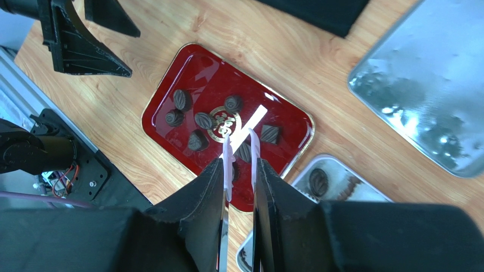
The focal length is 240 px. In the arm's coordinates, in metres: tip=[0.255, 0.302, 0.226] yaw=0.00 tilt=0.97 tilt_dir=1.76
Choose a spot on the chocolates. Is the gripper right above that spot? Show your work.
Chocolates: pixel (203, 119)
Where the gripper would land: (278, 155)
Error right in the image ≈ -0.108 m
Error up in the image ≈ 0.052 m
Image right, in the arm's axes = (cos(yaw), sin(yaw)) = (cos(0.00), sin(0.00)) = (1.000, 0.000)
Image up, in the arm's axes = (-sin(yaw), cos(yaw)) = (0.000, 1.000)
Move = error right × image right + error up × image up = -0.108 × (1.000, 0.000) + 0.052 × (0.000, 1.000) = (-0.108, 0.052) m
Goal = tip + move = (0.255, 0.302) + (-0.108, 0.052) = (0.147, 0.354) m
Length of the move = √((-0.108)² + 0.052²) = 0.120 m
Lined up (within 0.02 m)? 0.120 ≥ 0.02, so no
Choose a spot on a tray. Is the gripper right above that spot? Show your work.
Tray: pixel (210, 77)
Where the gripper would land: (278, 155)
Error right in the image ≈ -0.103 m
Error up in the image ≈ 0.120 m
Image right, in the arm's axes = (cos(yaw), sin(yaw)) = (cos(0.00), sin(0.00)) = (1.000, 0.000)
Image up, in the arm's axes = (-sin(yaw), cos(yaw)) = (0.000, 1.000)
Move = error right × image right + error up × image up = -0.103 × (1.000, 0.000) + 0.120 × (0.000, 1.000) = (-0.103, 0.120) m
Goal = tip + move = (0.255, 0.302) + (-0.103, 0.120) = (0.152, 0.422) m
Length of the move = √((-0.103)² + 0.120²) = 0.158 m
Lined up (within 0.02 m)? 0.158 ≥ 0.02, so no
